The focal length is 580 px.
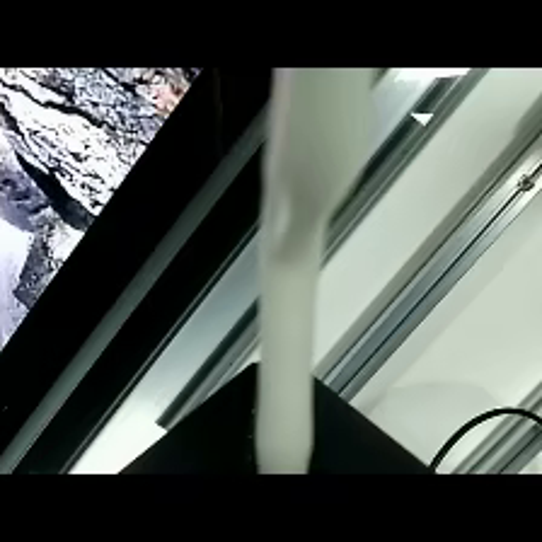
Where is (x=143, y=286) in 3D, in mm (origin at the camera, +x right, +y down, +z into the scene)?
(-73, 2, 375)

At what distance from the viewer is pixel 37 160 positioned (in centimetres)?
35.0

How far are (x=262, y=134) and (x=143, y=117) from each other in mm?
72

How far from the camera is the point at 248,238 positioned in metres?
0.371

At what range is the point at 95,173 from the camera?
35.6cm

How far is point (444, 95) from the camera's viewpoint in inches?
13.94

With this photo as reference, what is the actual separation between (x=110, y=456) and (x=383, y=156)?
0.272 metres

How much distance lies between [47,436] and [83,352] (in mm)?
69

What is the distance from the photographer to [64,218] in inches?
14.25

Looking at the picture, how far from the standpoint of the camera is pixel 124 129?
0.350 metres

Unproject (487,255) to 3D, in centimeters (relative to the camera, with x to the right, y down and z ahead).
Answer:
(15.3, -1.9, 38.6)

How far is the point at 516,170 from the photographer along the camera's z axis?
0.369 metres

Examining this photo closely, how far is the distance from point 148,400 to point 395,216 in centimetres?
20.3

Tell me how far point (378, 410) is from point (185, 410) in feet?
0.457

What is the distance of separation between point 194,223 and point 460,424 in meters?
0.246

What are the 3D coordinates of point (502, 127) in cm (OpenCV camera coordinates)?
(15.2, -9.7, 36.0)

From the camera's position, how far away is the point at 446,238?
38.0 cm

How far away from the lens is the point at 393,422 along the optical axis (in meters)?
0.426
